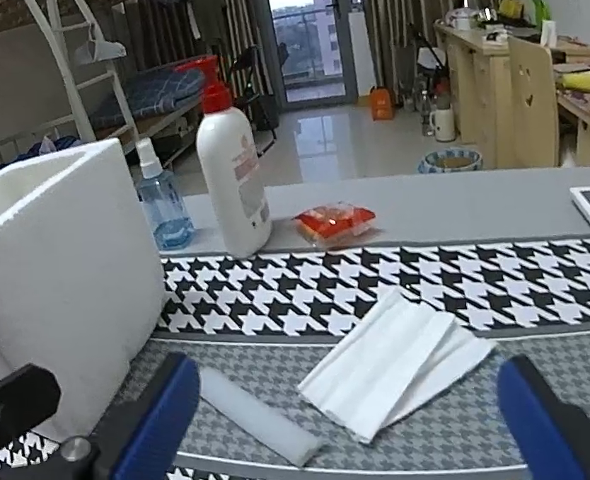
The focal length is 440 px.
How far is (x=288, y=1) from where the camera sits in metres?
3.56

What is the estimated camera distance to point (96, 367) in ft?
0.94

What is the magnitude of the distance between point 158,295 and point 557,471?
350 millimetres

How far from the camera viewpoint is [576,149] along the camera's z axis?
870 mm

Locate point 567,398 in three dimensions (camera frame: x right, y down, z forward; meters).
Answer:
(0.167, 0.100, 0.218)

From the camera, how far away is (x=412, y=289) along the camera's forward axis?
0.35 m

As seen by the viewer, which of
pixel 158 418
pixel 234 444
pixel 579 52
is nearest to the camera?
pixel 158 418

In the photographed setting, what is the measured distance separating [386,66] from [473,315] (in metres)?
3.59

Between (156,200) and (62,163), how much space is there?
0.485ft

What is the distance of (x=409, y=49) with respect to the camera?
305.4 cm

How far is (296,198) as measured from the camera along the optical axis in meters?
0.54

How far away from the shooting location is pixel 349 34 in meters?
3.57

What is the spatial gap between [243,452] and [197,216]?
36.2cm

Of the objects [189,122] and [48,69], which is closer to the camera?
[48,69]

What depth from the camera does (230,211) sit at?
0.42 metres

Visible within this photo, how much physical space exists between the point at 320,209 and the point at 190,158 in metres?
3.06

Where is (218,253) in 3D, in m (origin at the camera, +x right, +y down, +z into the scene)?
(-0.083, 0.014, 0.463)

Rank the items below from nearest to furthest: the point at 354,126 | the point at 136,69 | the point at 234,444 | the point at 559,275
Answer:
the point at 234,444 → the point at 559,275 → the point at 354,126 → the point at 136,69

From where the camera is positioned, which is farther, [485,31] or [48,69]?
[48,69]

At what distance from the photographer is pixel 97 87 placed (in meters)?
3.29

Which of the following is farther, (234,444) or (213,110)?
(213,110)

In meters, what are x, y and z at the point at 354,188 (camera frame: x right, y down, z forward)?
(0.073, -0.064, 0.537)

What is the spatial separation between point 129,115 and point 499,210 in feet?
7.00
